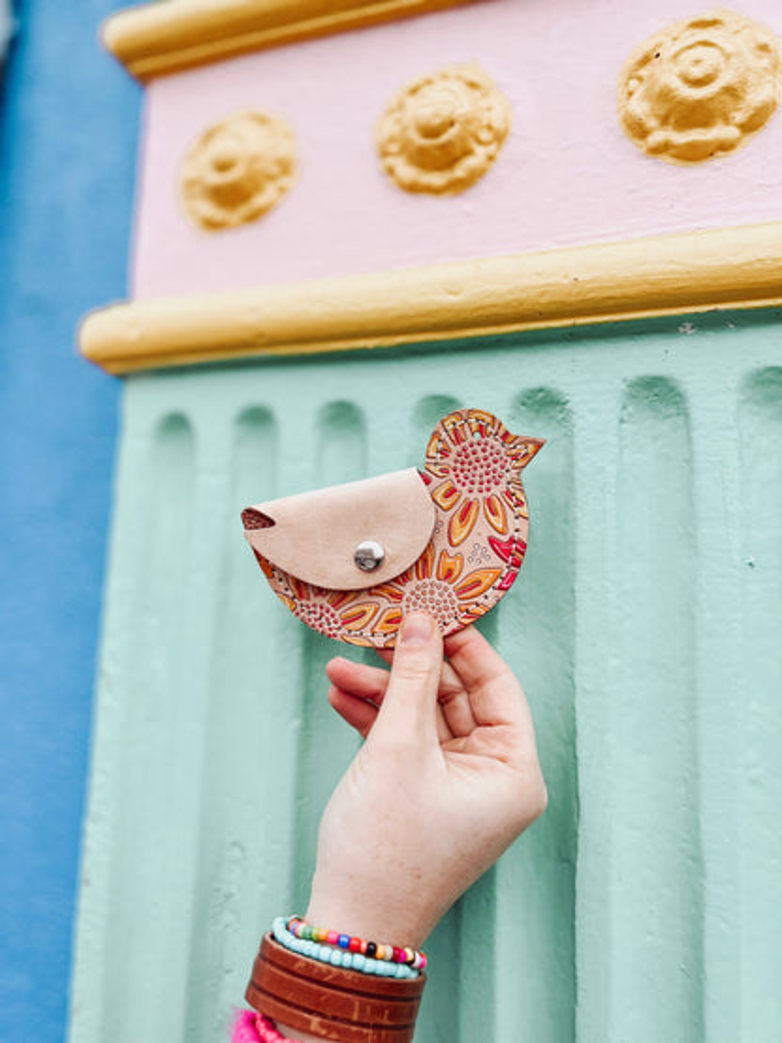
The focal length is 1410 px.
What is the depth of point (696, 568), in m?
0.51
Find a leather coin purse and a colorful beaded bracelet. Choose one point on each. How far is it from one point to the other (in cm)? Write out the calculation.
Leather coin purse: pixel (405, 538), depth ≈ 51.4 cm
Colorful beaded bracelet: pixel (337, 953), depth ≈ 45.9 cm
Difference across the image ≈ 13.6 cm
Depth difference = 51.4 - 45.9 = 5.5 cm
Straight-line distance = √(difference across the image² + depth difference²) = √(13.6² + 5.5²) = 14.7 cm
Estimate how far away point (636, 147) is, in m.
0.55
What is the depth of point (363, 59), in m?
0.60
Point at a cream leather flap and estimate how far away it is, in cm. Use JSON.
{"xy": [344, 529], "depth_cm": 51.9}
